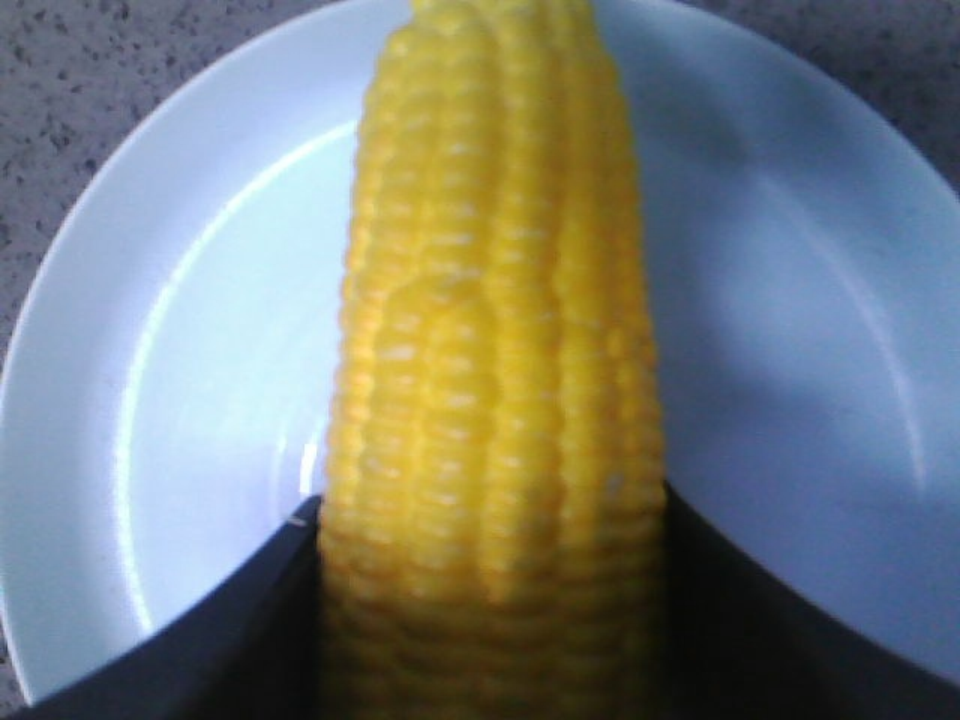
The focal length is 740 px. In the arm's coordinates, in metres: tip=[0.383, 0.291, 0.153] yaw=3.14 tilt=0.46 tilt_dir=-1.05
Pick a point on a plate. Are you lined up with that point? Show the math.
Plate: at (174, 348)
Going straight down, the gripper lands at: (494, 545)
Error right in the image ≈ -0.069 m
Error up in the image ≈ 0.033 m
Image right, in the arm's axes = (cos(yaw), sin(yaw)) = (cos(3.14), sin(3.14)) = (-1.000, 0.002)
Image up, in the arm's axes = (-sin(yaw), cos(yaw)) = (-0.002, -1.000)
Move = error right × image right + error up × image up = -0.069 × (-1.000, 0.002) + 0.033 × (-0.002, -1.000) = (0.069, -0.033) m
New position = tip + move = (0.383, 0.291) + (0.069, -0.033) = (0.452, 0.258) m
Distance to move = √(0.069² + (-0.033)²) = 0.076 m
Lined up (within 0.02 m)? 0.076 ≥ 0.02, so no
